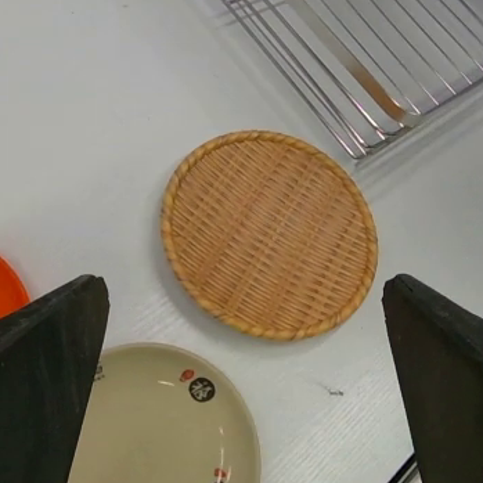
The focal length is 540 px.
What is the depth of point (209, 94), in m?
0.484
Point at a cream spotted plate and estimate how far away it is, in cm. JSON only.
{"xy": [166, 467], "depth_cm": 34.7}
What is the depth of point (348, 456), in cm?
38.9
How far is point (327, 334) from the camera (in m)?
0.423
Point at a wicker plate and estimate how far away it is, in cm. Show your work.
Position in the image: (270, 234)
Edges: (170, 185), (370, 285)
Span in the image = √((370 - 170)² + (285 - 185)²) = 224 px
Physical span ≈ 17.5 cm
Depth = focal length · physical span / span in the image = 540 · 17.5 / 224 = 42.2 cm
